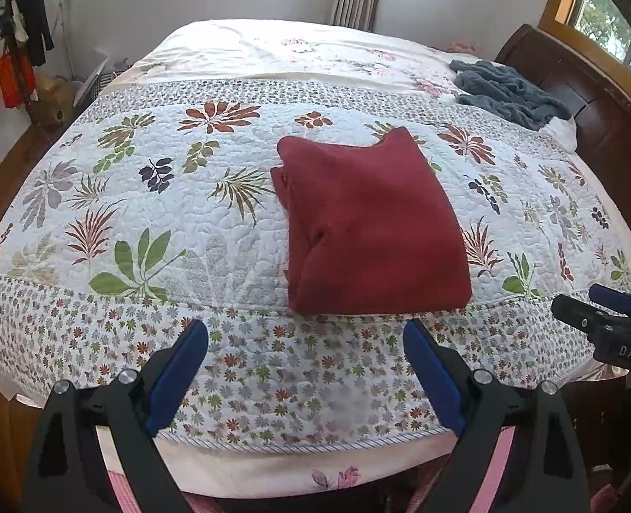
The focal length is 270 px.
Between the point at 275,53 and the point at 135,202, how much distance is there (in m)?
0.802

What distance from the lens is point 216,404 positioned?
22.1cm

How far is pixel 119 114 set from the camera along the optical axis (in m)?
0.455

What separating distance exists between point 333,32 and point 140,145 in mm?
1191

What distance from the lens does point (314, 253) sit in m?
0.264

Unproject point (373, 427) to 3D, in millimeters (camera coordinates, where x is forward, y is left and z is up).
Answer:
(237, -64, -183)

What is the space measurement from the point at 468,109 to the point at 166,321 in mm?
948

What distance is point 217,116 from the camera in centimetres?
47.5

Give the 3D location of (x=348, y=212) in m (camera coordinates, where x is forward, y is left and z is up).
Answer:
(0.291, -0.037, 0.049)

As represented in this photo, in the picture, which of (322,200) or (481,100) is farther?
(481,100)

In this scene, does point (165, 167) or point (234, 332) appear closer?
point (234, 332)

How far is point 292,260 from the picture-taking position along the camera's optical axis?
280 millimetres

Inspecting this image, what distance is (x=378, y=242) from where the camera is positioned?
0.951ft

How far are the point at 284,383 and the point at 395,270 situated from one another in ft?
0.550

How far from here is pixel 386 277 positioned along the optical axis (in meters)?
0.280

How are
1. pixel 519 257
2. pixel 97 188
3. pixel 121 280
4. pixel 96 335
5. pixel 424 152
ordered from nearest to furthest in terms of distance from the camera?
1. pixel 96 335
2. pixel 121 280
3. pixel 97 188
4. pixel 519 257
5. pixel 424 152

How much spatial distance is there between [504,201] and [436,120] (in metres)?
0.297

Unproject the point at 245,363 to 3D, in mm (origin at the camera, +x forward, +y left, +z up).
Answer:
(247, 70, -109)

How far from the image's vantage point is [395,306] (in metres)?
0.290

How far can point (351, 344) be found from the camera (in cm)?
28.3

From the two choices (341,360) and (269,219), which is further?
(269,219)

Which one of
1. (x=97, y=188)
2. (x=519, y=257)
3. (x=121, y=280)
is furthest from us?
(x=519, y=257)

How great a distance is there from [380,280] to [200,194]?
10.51 inches
